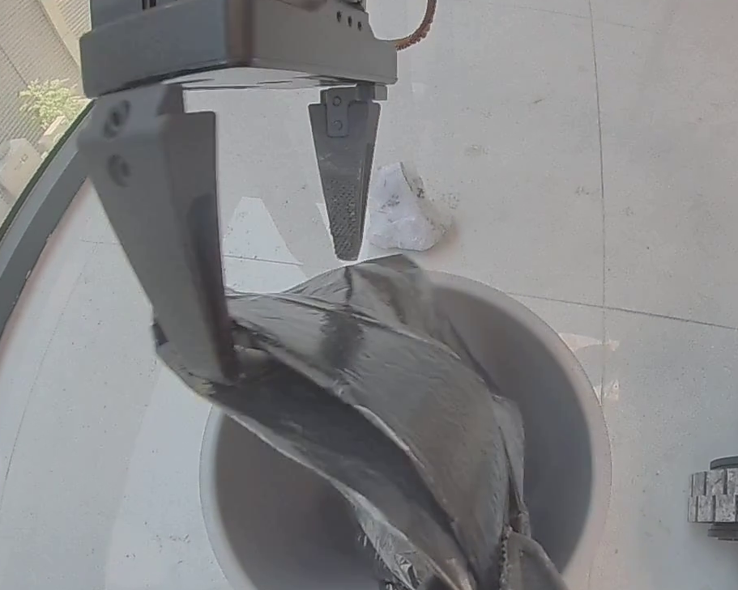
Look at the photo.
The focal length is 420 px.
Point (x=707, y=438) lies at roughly 15 inches from the camera.
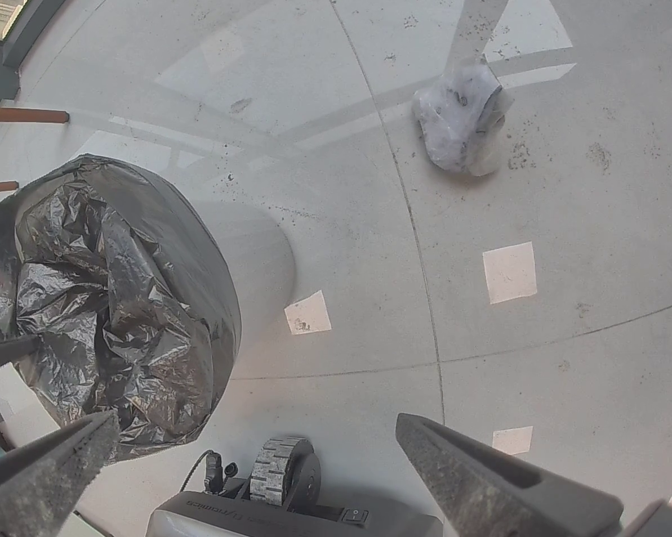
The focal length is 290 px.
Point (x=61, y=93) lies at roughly 16 inches from the camera.
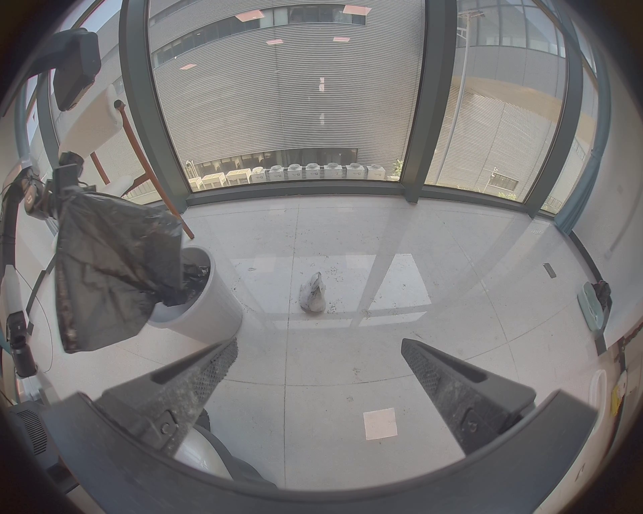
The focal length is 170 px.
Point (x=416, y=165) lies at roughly 32 inches from the camera.
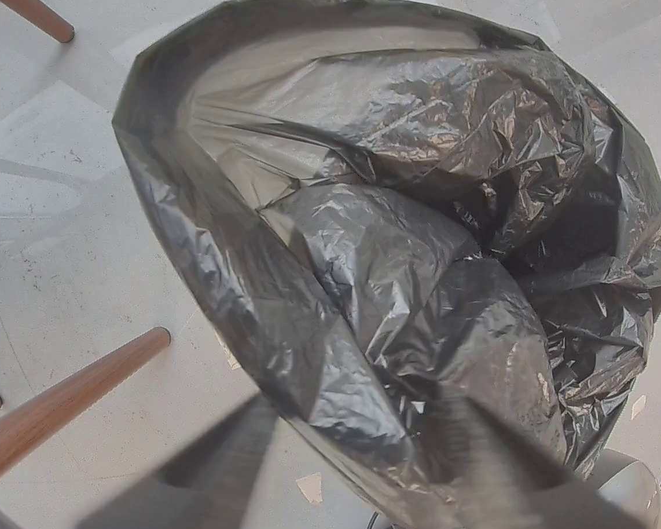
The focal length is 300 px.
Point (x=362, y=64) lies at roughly 4 inches from the camera.
